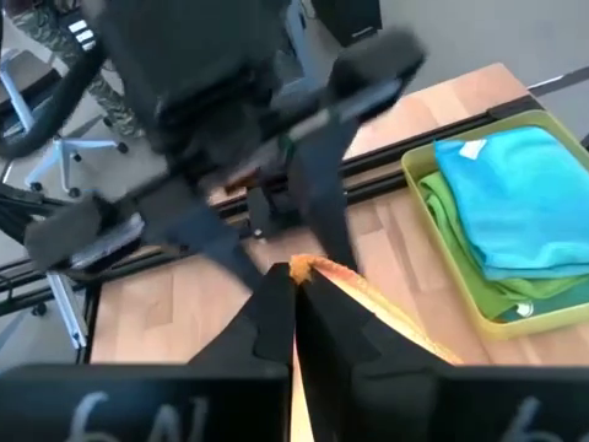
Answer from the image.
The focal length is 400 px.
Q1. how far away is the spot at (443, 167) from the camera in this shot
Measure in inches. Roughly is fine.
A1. In camera coordinates, the spot at (443, 167) has a depth of 21 inches.

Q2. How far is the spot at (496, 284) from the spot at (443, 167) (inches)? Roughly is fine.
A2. A string stretched from the spot at (496, 284) to the spot at (443, 167) would measure 6 inches.

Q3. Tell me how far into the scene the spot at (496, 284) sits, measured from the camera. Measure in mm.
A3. The z-distance from the camera to the spot at (496, 284) is 466 millimetres.

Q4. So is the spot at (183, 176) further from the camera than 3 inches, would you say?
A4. Yep.

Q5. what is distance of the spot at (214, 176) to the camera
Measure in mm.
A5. The spot at (214, 176) lies at roughly 168 millimetres from the camera.

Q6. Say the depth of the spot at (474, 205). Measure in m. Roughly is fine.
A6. Seen from the camera, the spot at (474, 205) lies at a depth of 0.50 metres.

